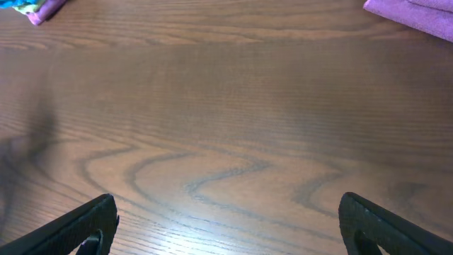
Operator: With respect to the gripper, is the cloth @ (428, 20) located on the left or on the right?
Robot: Right.
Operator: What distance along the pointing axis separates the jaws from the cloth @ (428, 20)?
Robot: Around 222mm.
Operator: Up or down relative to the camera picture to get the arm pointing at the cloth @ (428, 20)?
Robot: Up.
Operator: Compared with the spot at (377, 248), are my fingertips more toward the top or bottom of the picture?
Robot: Top.
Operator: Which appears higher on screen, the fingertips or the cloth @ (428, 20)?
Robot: The cloth @ (428, 20).
